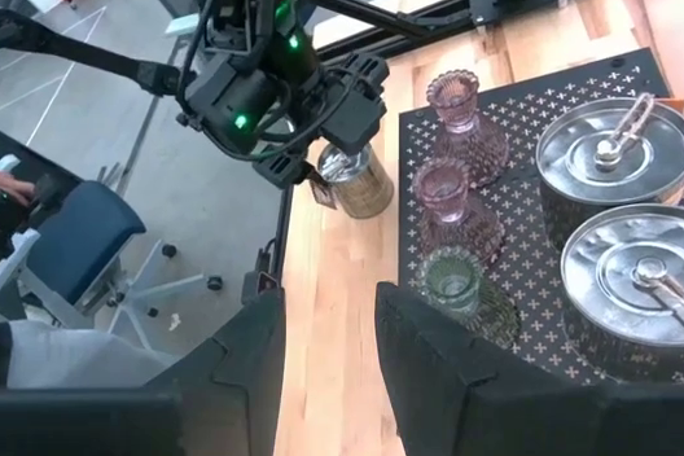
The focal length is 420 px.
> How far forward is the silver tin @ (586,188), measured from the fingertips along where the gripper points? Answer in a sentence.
Along the gripper's pointing direction, the silver tin @ (586,188) lies ahead of the fingertips by 142 millimetres.
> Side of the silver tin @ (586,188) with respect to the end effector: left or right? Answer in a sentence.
The lateral correction needed for the silver tin @ (586,188) is to the right.
